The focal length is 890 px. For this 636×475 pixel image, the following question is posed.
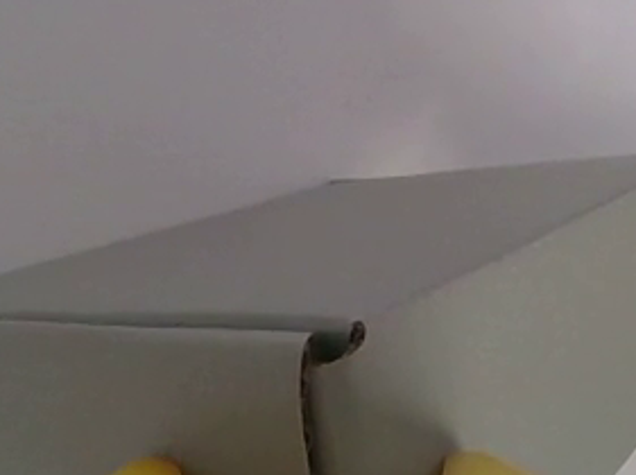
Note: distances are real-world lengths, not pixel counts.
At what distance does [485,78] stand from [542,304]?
9.28 inches

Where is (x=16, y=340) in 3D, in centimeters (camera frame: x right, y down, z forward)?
(-3.6, 1.2, 10.6)

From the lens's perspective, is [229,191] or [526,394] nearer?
[526,394]

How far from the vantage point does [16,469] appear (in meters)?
0.111

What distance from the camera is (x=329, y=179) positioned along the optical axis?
0.841ft

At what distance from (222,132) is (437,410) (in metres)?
0.135

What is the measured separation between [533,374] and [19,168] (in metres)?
0.106

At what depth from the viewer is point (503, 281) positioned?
0.110 m

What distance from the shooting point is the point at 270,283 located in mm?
108

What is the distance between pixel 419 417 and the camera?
0.308 feet

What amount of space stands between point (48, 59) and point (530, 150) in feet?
0.817

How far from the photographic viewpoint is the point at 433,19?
0.309 meters

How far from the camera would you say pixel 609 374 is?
0.143 meters

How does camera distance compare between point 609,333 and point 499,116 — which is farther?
point 499,116

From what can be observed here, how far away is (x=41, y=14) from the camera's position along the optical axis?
6.87 inches

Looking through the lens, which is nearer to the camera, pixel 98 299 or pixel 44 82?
pixel 98 299

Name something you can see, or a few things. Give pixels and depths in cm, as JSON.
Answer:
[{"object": "paper box", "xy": [87, 401], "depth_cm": 10.0}]

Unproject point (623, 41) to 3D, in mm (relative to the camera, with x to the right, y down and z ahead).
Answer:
(168, -108, 489)
